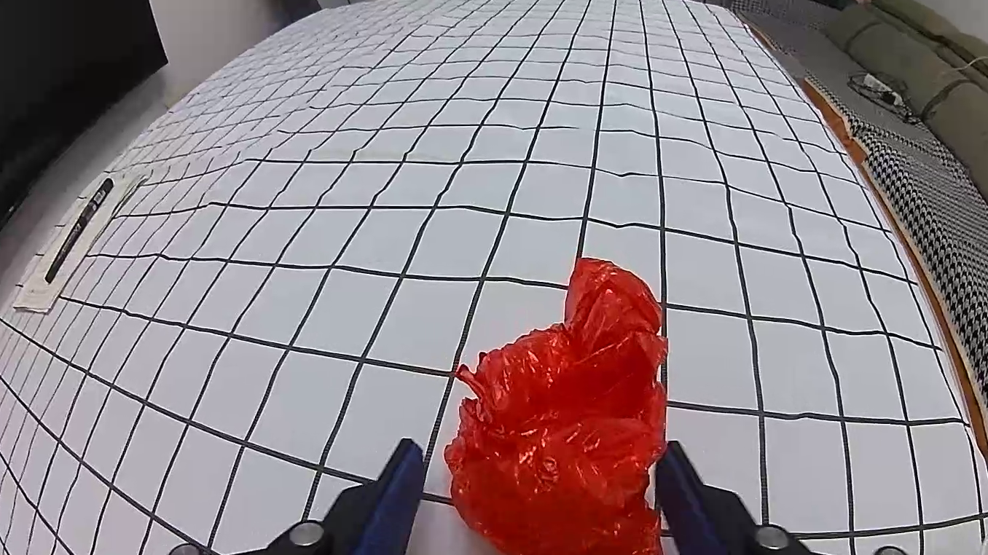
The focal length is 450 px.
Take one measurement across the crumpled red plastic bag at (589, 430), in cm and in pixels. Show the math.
True size ≈ 4.6 cm
Opposite edges: (458, 426), (664, 433)
Size in pixels = √((664 - 458)² + (433 - 426)²) = 206 px
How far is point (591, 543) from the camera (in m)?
0.08
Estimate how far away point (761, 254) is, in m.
0.20
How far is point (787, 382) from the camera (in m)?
0.16
